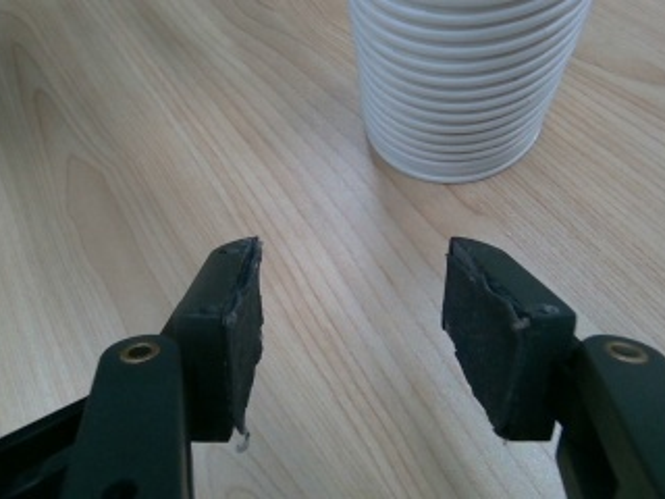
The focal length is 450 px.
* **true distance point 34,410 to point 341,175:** 153 mm
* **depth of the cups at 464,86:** 133 mm
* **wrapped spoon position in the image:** Not found
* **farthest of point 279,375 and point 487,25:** Point 279,375
